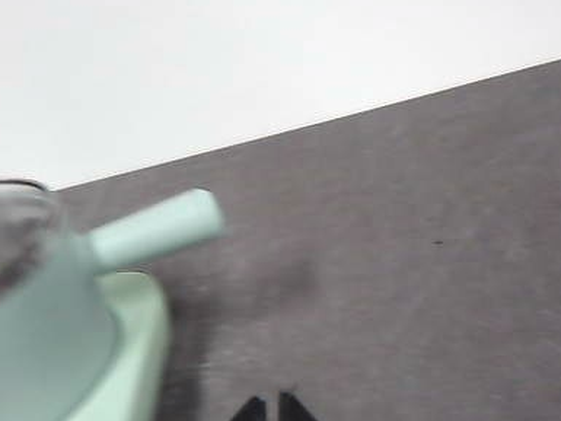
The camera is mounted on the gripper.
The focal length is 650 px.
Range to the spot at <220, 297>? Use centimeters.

about 50.6 centimeters

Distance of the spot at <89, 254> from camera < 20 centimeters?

no

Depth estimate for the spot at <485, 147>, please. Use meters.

about 0.607 meters

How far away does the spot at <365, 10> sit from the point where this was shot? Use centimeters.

about 70.9 centimeters

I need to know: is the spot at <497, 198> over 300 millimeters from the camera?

yes

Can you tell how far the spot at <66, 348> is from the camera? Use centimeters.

about 34.2 centimeters

